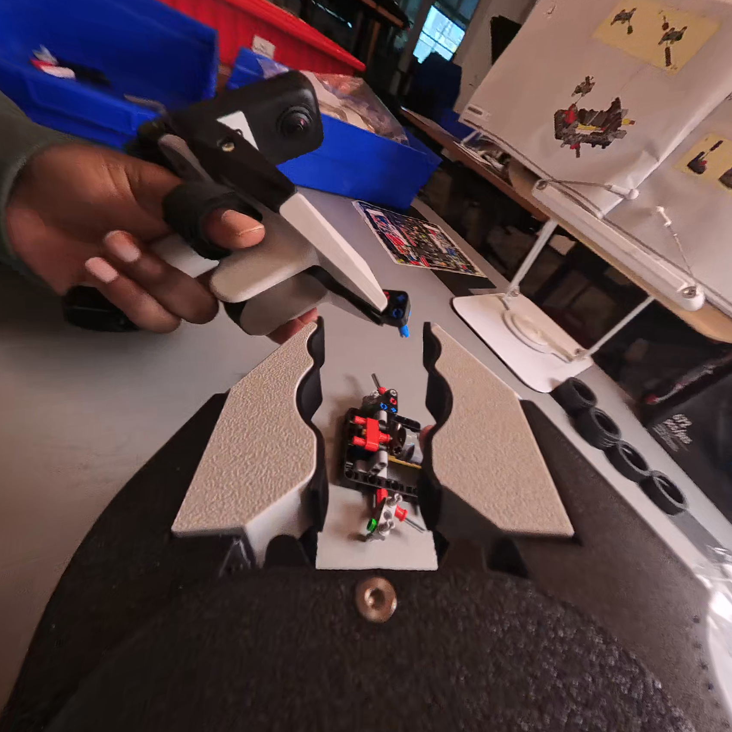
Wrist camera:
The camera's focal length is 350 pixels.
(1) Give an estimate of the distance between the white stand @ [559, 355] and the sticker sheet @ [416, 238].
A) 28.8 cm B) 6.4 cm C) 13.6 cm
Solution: A
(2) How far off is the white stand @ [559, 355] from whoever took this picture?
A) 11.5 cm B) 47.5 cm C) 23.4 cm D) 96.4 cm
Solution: B
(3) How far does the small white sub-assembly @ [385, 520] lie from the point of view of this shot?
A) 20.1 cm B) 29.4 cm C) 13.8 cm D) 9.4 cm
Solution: A
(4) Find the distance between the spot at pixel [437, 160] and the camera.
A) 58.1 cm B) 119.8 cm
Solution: A
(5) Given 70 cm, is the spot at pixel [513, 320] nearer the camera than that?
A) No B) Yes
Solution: B
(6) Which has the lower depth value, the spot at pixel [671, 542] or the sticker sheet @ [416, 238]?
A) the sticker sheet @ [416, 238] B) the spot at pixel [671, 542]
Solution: B
